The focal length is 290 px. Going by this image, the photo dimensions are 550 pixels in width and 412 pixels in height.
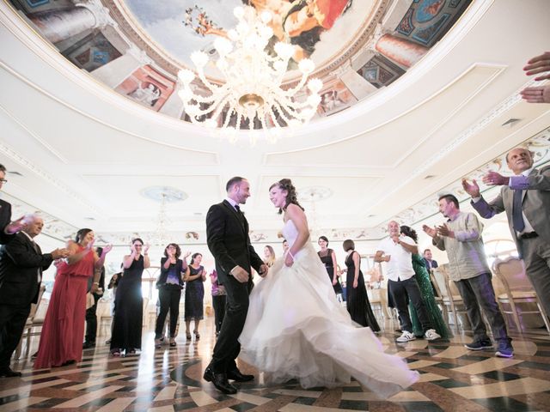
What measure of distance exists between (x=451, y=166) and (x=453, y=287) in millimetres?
4536

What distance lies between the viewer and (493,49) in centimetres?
473

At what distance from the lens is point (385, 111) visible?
20.5 ft

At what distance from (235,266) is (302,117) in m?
3.87

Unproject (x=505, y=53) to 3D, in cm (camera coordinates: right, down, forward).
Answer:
(386, -255, 482)

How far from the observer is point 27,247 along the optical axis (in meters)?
2.91

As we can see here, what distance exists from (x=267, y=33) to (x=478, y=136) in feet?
18.8

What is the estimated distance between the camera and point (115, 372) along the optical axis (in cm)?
270

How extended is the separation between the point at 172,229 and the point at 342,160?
340 inches

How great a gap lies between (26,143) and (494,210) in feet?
29.3

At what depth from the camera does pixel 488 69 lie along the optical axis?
514cm

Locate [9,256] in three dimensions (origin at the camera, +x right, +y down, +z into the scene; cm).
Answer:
(-254, 48, 276)

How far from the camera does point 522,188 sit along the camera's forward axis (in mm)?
2094

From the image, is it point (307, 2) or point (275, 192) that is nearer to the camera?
point (275, 192)

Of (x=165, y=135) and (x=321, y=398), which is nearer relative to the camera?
(x=321, y=398)

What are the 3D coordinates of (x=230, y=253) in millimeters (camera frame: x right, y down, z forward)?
(-331, 356, 2154)

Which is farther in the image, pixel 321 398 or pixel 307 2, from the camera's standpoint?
pixel 307 2

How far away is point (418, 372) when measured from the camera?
213 cm

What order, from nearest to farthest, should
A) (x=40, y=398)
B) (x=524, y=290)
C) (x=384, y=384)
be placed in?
(x=384, y=384), (x=40, y=398), (x=524, y=290)

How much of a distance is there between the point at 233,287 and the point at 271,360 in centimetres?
53

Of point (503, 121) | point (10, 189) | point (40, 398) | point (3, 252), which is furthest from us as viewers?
point (10, 189)

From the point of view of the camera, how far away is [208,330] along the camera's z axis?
311 inches

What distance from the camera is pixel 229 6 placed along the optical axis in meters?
5.09
